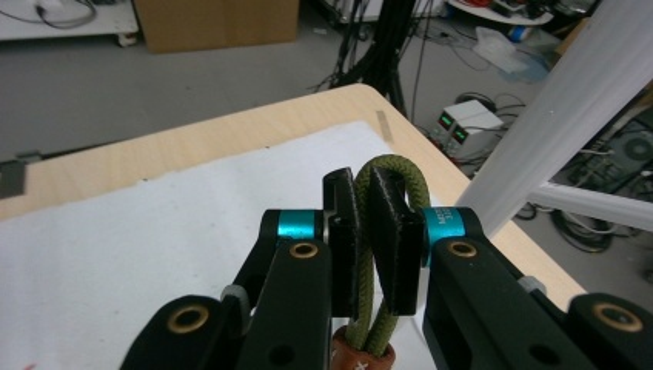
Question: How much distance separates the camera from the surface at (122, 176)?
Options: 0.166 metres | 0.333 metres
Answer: 0.333 metres

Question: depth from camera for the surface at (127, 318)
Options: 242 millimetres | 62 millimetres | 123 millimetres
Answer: 242 millimetres

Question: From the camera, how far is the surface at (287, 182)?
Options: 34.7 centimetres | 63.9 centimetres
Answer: 34.7 centimetres

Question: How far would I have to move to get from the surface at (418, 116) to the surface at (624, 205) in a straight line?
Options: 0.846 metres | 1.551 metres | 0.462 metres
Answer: 1.551 metres

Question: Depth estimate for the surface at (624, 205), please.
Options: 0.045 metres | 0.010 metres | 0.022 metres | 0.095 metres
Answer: 0.095 metres

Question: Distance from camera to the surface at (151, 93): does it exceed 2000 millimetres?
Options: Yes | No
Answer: No

